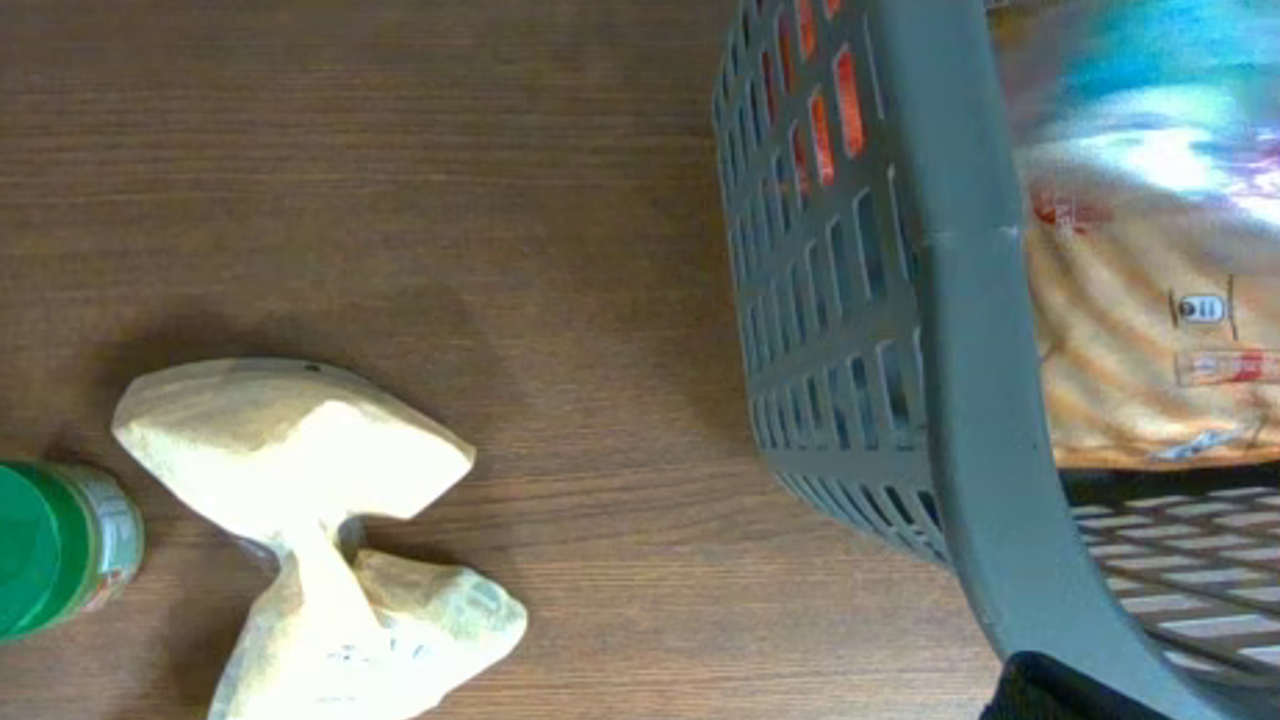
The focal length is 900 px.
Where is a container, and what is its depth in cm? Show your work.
Pixel: (9, 549)
Opposite edges: (11, 463), (11, 638)
Size in pixels = 638 - 463 = 175 px
Actual size: about 6.2 cm
Depth = focal length * actual size / size in pixels = 900 * 6.2 / 175 = 31.9 cm
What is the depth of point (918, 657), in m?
0.407
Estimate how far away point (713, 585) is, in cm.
40.7
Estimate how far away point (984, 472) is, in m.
0.135
